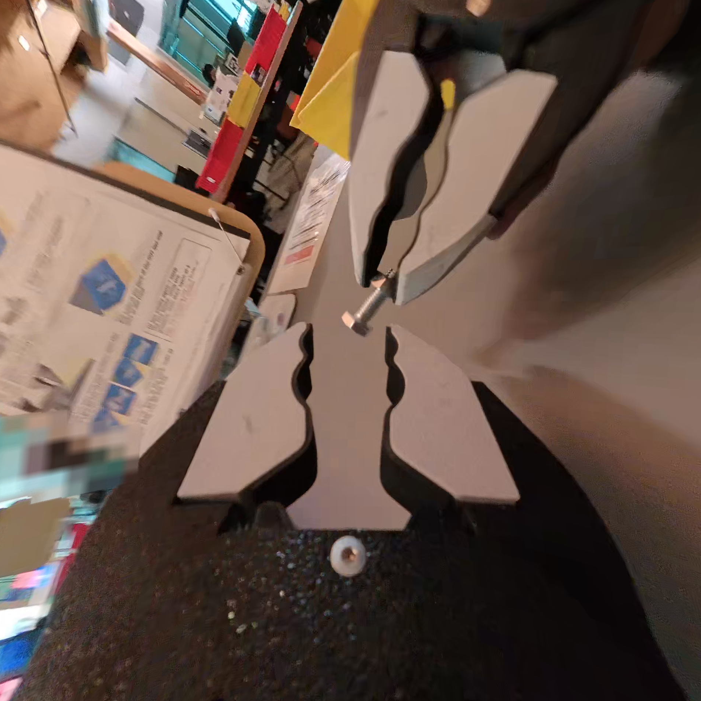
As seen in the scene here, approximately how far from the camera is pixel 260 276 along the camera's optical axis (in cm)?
205.2

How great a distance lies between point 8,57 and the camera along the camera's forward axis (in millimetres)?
3743

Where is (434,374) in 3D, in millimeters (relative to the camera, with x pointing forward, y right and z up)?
(95, 27, -8)

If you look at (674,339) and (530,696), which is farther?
(674,339)

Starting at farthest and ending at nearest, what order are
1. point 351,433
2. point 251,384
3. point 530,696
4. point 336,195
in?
point 336,195 > point 351,433 > point 251,384 > point 530,696

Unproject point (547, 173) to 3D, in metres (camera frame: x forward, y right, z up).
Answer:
(0.120, 0.079, 0.071)

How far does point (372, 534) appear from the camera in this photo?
52mm

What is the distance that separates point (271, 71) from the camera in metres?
1.61

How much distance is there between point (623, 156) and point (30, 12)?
6665mm

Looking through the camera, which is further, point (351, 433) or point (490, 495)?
point (351, 433)

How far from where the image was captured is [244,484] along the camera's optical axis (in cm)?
6.3

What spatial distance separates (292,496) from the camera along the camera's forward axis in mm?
72

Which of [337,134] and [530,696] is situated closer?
[530,696]

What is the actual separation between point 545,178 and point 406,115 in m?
0.06

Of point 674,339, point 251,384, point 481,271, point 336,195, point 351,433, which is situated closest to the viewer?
point 251,384

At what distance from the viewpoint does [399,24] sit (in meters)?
0.12

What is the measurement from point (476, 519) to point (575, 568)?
1.6 centimetres

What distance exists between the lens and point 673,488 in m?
0.12

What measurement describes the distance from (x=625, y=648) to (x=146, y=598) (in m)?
0.07

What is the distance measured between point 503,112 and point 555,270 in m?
0.11

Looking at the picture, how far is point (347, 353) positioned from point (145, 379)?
0.25 metres

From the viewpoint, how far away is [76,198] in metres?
0.37

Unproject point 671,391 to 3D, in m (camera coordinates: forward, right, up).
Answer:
(0.125, 0.134, -0.017)
